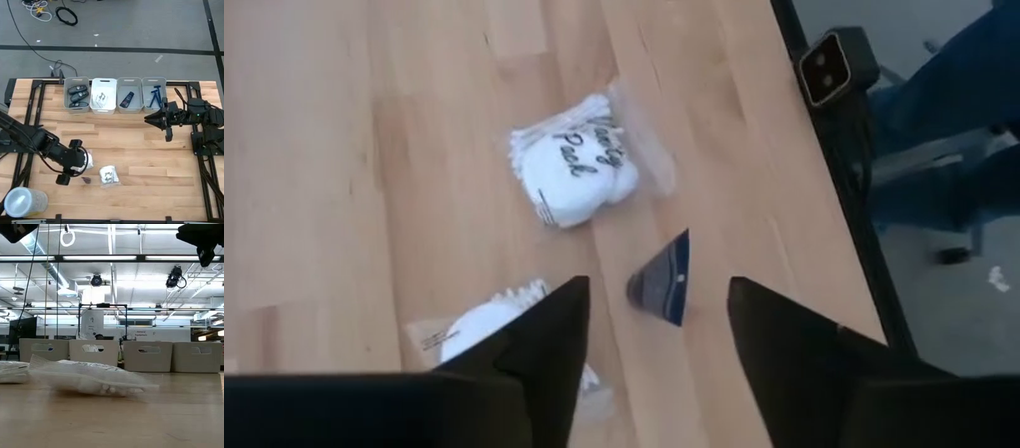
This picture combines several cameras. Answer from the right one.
Relative to the jaws, the side-to-side position of the white crinkly packet at (x=579, y=162) is 0.042 metres to the left.
The small dark blue sachet at (x=662, y=280) sits 0.103 metres from the gripper's fingertips.
The forward offset of the white crinkly packet at (x=579, y=162) from the gripper's fingertips along the gripper's axis is 0.173 metres.
The TCP, moving up or down in the tool frame to center on the white crinkly packet at (x=579, y=162), needs to go 0.004 metres up.
